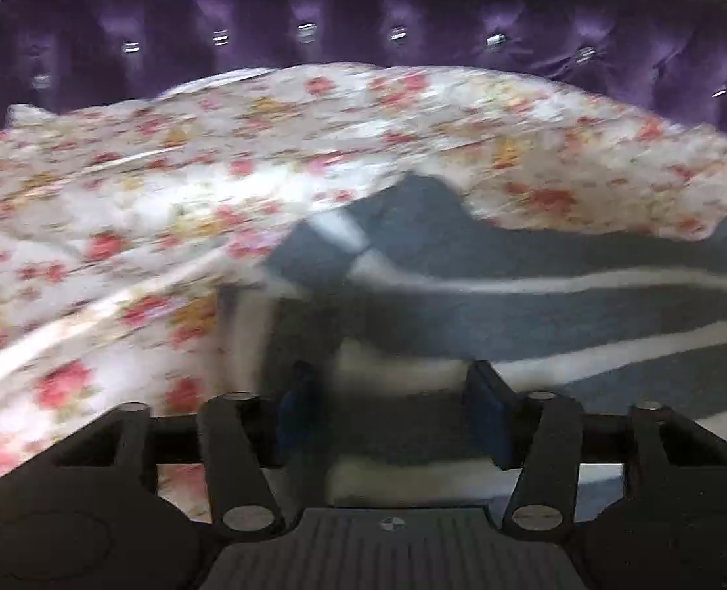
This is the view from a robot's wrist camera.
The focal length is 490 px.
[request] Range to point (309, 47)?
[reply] 44.4 cm
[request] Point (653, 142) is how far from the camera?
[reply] 37.1 cm
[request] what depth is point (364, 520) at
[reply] 6.4 cm
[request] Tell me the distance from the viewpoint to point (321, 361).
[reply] 15.8 cm
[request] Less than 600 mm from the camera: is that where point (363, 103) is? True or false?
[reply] True
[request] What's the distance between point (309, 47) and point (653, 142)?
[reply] 34.5 cm
